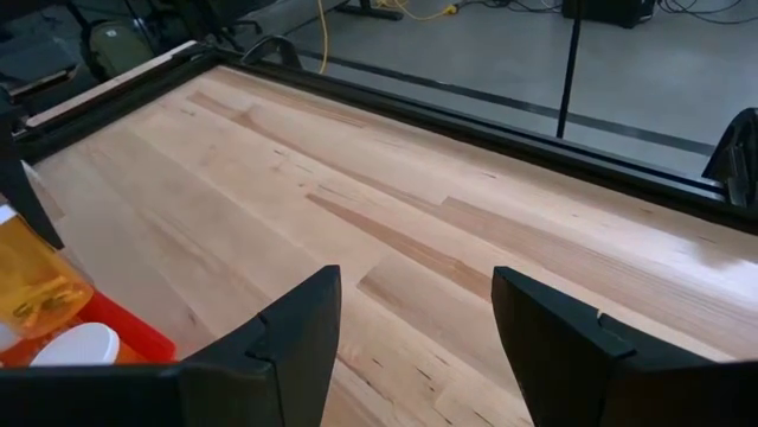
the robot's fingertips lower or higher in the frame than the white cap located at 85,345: Higher.
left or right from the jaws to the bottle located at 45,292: Left.
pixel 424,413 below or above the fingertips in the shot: Below.
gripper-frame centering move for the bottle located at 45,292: Left: 20.3 cm, down: 6.1 cm.
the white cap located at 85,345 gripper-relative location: Left: 17.4 cm, down: 8.4 cm, forward: 7.2 cm.
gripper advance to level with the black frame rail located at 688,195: 16.2 cm.
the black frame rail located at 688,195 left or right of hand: Right.
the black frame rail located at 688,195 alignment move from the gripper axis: Right: 20.3 cm, down: 2.7 cm.
